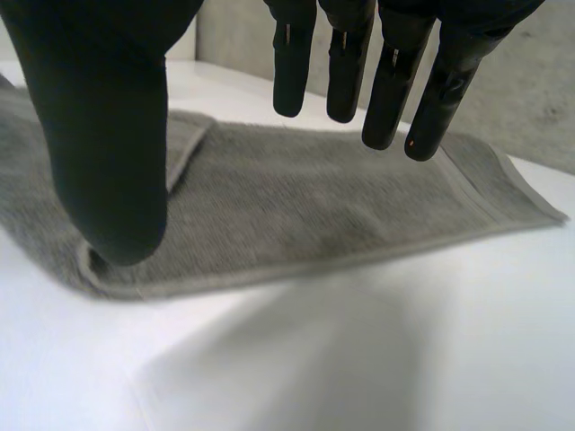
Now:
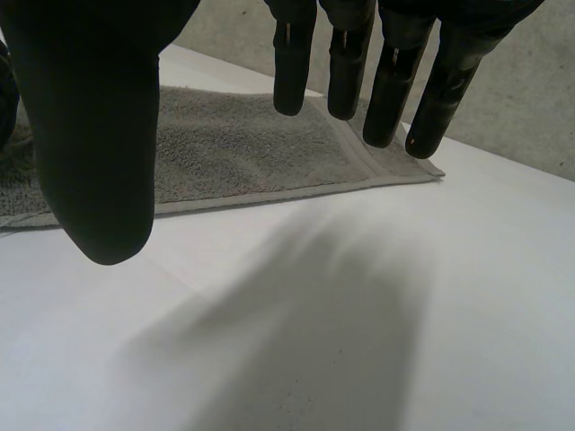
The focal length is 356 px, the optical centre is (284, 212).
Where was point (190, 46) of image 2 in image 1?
[263, 75]
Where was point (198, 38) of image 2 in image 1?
[271, 67]
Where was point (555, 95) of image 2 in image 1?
out of view
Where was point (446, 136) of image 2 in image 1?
[543, 164]
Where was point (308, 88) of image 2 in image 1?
hidden
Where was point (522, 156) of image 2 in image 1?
out of view
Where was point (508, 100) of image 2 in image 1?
out of view
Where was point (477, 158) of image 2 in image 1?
out of view
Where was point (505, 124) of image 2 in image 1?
out of view
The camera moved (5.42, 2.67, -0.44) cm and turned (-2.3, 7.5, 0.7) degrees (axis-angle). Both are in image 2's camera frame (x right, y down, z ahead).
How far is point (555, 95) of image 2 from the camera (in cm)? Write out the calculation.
In image 1: out of view, so can't triangulate
Depth ≈ 50.2 cm
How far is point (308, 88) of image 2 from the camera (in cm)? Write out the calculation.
In image 1: hidden, so can't triangulate
Depth ≈ 68.6 cm
